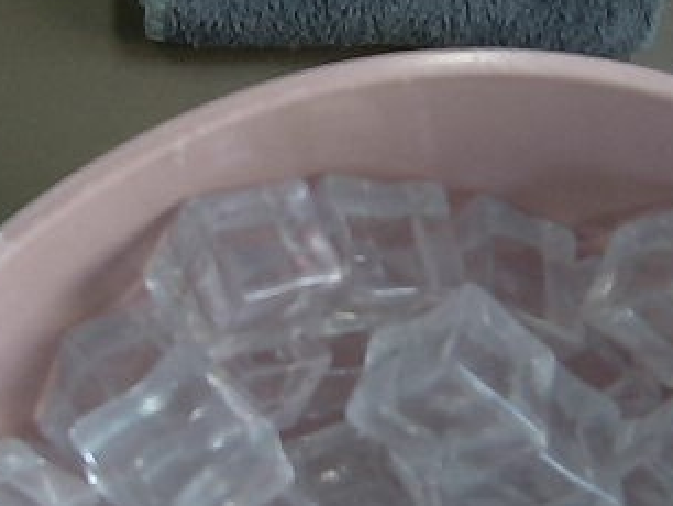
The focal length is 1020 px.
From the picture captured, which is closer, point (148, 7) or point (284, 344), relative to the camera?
point (284, 344)

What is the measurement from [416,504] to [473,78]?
2.88 inches

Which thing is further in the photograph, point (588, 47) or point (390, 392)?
point (588, 47)

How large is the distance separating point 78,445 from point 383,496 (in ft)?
0.168

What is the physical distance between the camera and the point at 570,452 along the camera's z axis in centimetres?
17.4

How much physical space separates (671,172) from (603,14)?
91mm

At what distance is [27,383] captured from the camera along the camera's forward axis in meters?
0.159

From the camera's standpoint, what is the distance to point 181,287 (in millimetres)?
159

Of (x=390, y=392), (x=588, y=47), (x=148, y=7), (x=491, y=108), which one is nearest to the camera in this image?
(x=491, y=108)

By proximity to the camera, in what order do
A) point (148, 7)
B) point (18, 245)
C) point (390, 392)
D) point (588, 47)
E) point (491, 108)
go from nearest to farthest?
point (18, 245)
point (491, 108)
point (390, 392)
point (148, 7)
point (588, 47)

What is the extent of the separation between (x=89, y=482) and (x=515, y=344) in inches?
2.86

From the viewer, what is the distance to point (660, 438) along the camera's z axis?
175 mm

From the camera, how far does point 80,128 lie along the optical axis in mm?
225

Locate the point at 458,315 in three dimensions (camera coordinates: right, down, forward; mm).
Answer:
(20, 10, 169)

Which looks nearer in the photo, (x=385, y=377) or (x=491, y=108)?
(x=491, y=108)

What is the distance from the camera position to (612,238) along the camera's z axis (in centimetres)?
17.6

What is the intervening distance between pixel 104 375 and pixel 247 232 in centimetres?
3.2

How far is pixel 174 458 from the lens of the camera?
160 mm

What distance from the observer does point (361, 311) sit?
0.169 meters

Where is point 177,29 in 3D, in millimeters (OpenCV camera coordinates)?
(-35, -49, 222)

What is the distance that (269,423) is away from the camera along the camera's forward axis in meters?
0.168

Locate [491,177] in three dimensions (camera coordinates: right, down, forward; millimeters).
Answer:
(25, -12, 168)
